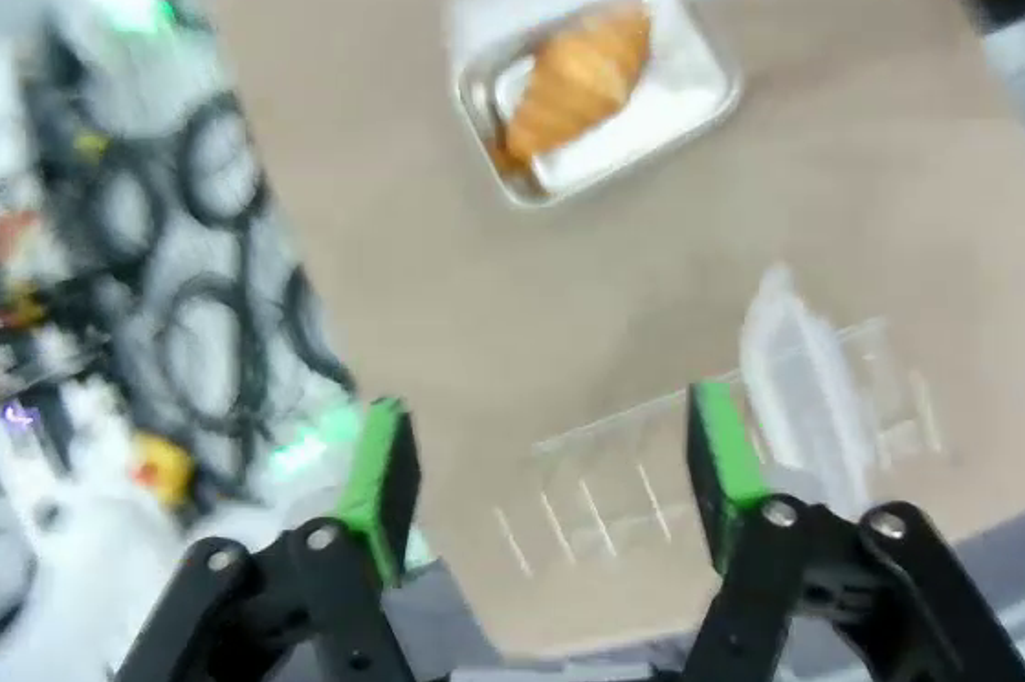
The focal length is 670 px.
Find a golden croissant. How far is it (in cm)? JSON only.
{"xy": [587, 68], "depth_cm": 46.1}
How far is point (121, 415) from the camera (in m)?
1.344
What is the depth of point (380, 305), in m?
0.564
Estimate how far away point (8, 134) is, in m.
1.283
